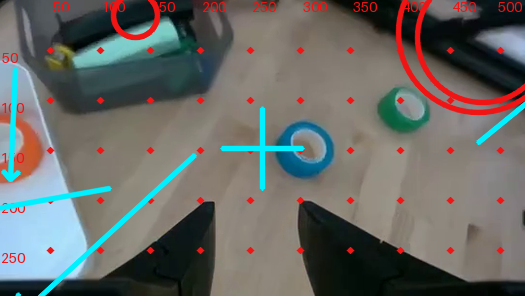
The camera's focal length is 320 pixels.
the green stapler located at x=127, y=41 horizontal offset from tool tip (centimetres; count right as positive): -11
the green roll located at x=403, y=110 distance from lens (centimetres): 41
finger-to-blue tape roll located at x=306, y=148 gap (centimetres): 27
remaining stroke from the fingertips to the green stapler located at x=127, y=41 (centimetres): 26
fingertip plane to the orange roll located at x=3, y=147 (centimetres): 17
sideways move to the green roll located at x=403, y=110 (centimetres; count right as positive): 22
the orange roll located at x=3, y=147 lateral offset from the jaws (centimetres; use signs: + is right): -21
